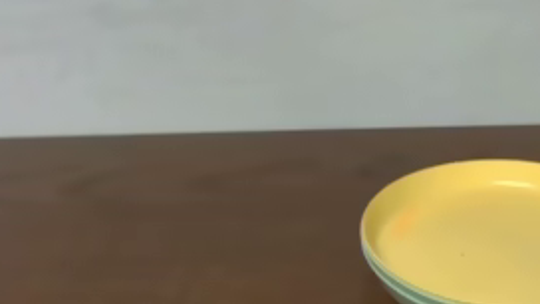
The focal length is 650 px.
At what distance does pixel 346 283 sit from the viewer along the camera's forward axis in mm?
400

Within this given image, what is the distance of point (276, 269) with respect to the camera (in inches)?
16.67

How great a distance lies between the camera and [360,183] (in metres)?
0.518

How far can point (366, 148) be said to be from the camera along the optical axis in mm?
576

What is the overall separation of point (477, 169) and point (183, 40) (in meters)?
0.290

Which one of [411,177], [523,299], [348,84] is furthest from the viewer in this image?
[348,84]

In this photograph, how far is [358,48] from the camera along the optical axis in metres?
0.589

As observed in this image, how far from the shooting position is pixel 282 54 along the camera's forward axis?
601mm

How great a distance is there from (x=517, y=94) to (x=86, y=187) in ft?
1.276

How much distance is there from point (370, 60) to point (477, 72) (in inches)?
3.92

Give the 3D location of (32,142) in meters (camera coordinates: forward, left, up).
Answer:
(0.658, 0.218, 0.007)

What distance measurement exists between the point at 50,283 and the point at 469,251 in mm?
272

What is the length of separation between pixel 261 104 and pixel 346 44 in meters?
0.099

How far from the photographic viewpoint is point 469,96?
23.31 inches

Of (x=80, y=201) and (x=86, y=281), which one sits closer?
(x=86, y=281)

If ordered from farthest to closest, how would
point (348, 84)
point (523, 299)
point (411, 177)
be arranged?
point (348, 84) → point (411, 177) → point (523, 299)

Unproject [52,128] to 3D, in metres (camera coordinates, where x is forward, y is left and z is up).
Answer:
(0.665, 0.202, 0.021)

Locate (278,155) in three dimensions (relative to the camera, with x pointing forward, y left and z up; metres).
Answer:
(0.580, -0.010, -0.004)

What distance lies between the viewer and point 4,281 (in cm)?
44.6

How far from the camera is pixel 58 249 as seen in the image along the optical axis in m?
0.475

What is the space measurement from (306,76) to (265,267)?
0.772ft

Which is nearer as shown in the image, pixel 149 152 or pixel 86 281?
pixel 86 281

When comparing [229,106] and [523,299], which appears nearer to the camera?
[523,299]
